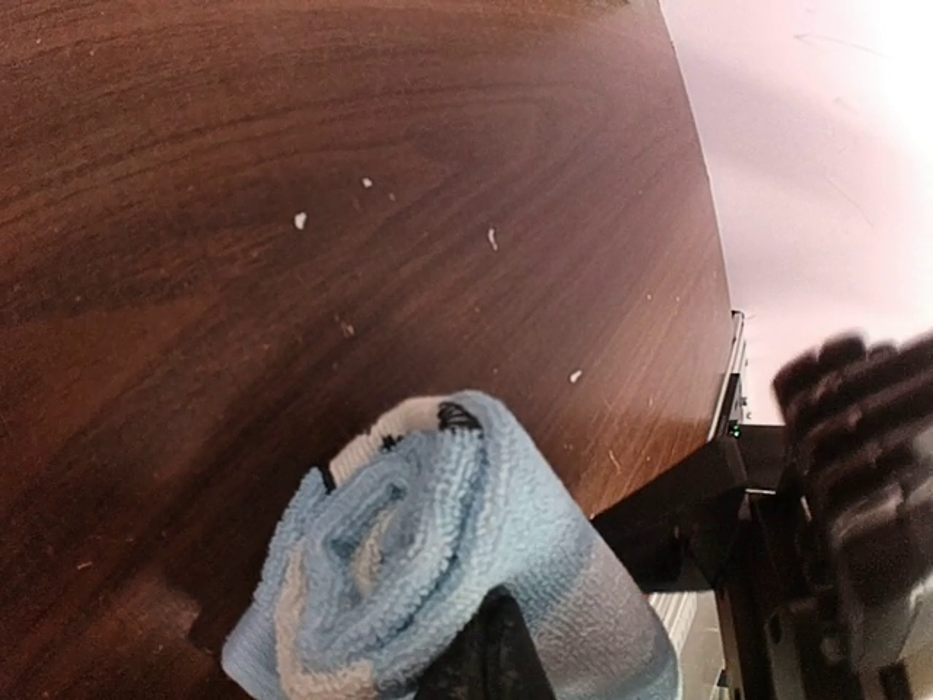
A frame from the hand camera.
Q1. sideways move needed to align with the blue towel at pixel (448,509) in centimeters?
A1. left by 0.6 cm

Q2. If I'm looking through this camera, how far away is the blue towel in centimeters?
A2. approximately 7.9 cm

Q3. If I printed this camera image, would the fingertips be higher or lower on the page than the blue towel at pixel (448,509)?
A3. lower

